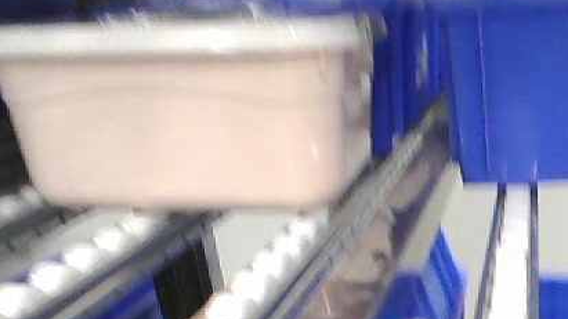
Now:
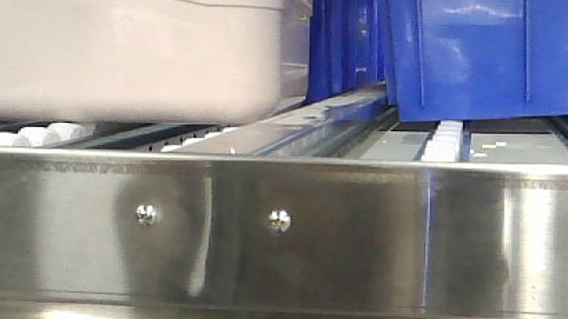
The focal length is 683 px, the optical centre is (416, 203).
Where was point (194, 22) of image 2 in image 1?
[257, 123]
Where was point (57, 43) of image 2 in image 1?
[127, 142]
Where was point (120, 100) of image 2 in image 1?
[190, 194]
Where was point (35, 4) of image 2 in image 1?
[103, 107]
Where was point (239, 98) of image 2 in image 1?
[305, 187]
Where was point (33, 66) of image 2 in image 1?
[106, 164]
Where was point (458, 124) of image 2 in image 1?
[524, 184]
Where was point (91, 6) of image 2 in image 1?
[157, 108]
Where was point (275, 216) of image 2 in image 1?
out of view
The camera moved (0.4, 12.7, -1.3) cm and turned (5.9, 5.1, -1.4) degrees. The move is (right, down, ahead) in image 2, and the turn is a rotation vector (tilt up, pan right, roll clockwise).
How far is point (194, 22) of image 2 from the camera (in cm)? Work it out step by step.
In image 1: (257, 123)
Lens distortion: small
With the camera's turn undone = (257, 123) rotated by (-5.9, -5.1, 1.4) degrees = (194, 188)
Shift in y = 188 - 22 = 166 px
Pixels from centre = 188 - 203 = -15 px
Depth = (focal length · move down - pixels from centre · move ahead) / shift = (683 · 12.7 - (-15) · (-1.3)) / 166 = (8674.1 - 19.5) / 166 = 8654.6 / 166 = 52.1 cm
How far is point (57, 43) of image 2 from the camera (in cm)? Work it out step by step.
In image 1: (127, 142)
Lens distortion: small
With the camera's turn undone = (127, 142) rotated by (-5.9, -5.1, 1.4) degrees = (55, 203)
Shift in y = 203 - 43 = 160 px
Pixels from centre = 203 - 203 = 0 px
Depth = (focal length · move down - pixels from centre · move ahead) / shift = (683 · 12.7 - 0 · (-1.3)) / 160 = (8674.1 - 0) / 160 = 8674.1 / 160 = 54.2 cm
